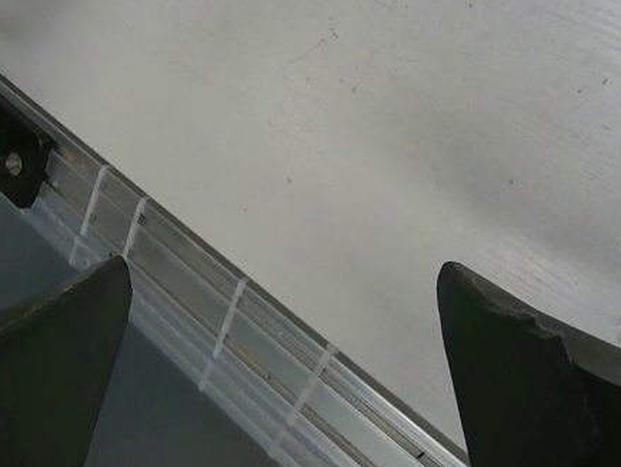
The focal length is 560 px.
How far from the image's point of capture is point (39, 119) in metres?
0.444

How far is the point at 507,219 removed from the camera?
27.1cm

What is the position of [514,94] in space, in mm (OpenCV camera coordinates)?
(96, -65, 260)

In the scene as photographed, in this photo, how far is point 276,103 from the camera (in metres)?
0.327

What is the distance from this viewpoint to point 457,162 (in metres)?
0.279

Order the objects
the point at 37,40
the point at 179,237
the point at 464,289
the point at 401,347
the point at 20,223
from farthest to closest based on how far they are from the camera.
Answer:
1. the point at 20,223
2. the point at 37,40
3. the point at 179,237
4. the point at 401,347
5. the point at 464,289

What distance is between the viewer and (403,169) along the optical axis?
0.294 metres

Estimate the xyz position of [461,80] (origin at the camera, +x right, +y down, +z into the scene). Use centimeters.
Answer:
(7.4, -7.5, 27.2)

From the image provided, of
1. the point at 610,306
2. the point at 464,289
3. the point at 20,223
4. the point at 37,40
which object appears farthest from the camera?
the point at 20,223

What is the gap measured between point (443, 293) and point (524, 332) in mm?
52

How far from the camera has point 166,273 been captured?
396 mm

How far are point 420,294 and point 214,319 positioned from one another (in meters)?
0.148

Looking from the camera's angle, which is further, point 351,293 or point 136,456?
point 136,456

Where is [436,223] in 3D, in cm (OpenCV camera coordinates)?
(6.5, -0.5, 29.0)

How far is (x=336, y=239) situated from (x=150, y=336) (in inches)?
6.99

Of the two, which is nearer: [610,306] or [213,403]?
[610,306]

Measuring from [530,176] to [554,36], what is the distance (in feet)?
0.209

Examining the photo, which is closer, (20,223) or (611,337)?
(611,337)

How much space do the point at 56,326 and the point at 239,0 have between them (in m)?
0.273

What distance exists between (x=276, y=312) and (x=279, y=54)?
156 mm

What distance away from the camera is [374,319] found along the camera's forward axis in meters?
0.317

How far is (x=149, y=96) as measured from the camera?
0.379 m

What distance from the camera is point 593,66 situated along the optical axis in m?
0.242
